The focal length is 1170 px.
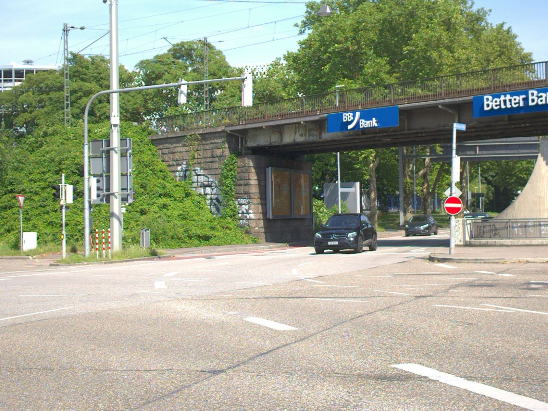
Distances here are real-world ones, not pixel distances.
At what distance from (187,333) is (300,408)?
4617 mm

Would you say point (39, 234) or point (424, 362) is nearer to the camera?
point (424, 362)

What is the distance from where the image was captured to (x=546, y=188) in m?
46.8

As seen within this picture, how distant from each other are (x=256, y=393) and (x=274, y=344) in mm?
2719

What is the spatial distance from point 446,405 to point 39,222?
5477cm

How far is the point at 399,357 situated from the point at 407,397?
2.06 metres

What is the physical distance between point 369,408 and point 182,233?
5169cm

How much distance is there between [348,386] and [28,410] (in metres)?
2.31

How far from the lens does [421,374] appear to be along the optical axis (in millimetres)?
9213

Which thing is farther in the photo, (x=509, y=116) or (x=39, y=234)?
(x=39, y=234)

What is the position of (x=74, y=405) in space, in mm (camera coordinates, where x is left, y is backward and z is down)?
(1403, -8255, 1396)

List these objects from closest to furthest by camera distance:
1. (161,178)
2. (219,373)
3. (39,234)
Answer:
1. (219,373)
2. (39,234)
3. (161,178)

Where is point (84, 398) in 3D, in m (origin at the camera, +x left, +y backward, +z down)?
(1.36, -8.46, 1.38)

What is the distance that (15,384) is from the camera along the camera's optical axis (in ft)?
30.4

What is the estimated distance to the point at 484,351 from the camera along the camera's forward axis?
10.6 m

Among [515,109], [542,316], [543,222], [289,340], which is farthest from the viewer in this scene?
[515,109]

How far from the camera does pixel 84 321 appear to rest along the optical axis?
14365 mm

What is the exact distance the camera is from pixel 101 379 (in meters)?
9.32

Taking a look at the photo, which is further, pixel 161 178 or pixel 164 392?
pixel 161 178

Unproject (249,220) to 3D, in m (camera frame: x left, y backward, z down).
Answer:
(1.34, -63.57, 0.80)

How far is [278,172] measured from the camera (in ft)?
210

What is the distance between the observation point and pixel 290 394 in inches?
336

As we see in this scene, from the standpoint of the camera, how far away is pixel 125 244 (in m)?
46.8
